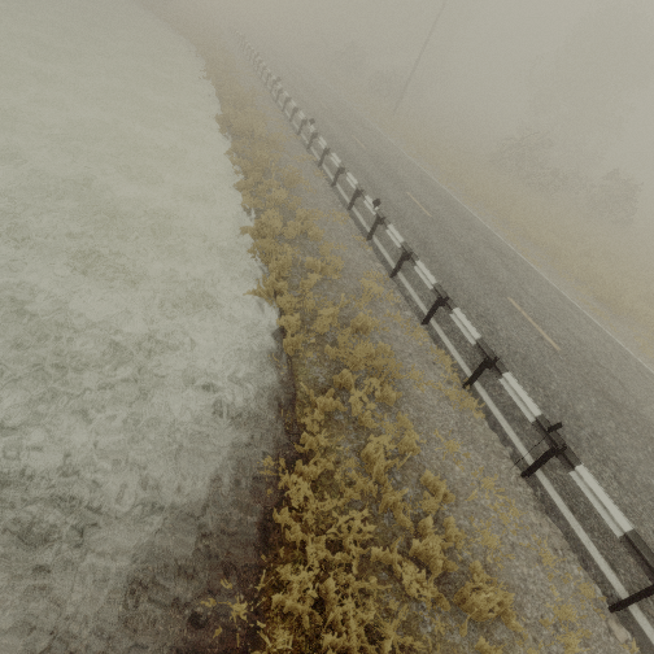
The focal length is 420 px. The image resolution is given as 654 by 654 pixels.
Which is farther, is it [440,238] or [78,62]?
[78,62]

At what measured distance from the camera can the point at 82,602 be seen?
450 cm

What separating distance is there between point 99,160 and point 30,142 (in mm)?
1976

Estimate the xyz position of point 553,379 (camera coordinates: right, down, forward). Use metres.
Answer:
(5.33, 1.20, 10.37)

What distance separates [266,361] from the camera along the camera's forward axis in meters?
8.14

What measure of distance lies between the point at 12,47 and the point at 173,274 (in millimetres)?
18456

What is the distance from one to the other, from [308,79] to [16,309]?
111 feet

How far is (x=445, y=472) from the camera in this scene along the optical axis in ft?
24.0

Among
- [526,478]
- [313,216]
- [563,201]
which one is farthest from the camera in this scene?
[563,201]

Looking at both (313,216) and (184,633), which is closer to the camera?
(184,633)

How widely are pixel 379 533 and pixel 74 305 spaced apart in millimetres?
6655

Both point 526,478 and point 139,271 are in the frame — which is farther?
point 139,271

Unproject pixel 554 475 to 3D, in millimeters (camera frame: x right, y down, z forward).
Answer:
(4067, 2639, 8000)

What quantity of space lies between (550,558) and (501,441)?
2103 millimetres

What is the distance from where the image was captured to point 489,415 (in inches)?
344

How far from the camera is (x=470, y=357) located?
9.98m

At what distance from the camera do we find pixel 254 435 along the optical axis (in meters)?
6.78

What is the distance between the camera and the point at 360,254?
491 inches

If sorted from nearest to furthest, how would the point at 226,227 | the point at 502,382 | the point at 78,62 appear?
the point at 502,382 < the point at 226,227 < the point at 78,62
